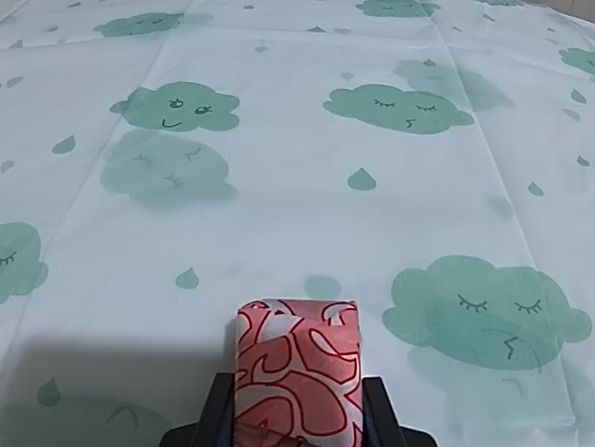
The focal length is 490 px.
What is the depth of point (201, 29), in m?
0.284
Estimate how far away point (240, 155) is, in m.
0.198
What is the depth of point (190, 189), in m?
0.184
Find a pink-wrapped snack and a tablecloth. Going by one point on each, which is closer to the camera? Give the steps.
Pink-wrapped snack: at (295, 393), depth ≈ 10.5 cm
Tablecloth: at (226, 204), depth ≈ 17.9 cm
Depths: 10.5 < 17.9
Answer: pink-wrapped snack
